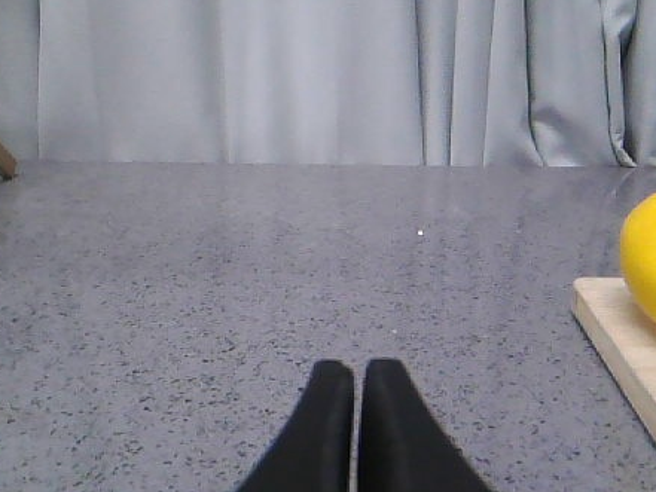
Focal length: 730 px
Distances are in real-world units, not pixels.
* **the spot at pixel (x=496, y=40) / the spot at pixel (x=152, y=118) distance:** 0.33 m
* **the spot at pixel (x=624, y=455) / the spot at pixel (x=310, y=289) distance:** 0.20 m
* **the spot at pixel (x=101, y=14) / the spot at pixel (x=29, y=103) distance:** 0.12 m
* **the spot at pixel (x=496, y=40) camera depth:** 0.66 m
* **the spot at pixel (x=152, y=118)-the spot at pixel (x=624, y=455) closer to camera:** the spot at pixel (x=624, y=455)
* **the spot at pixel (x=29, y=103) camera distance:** 0.71 m
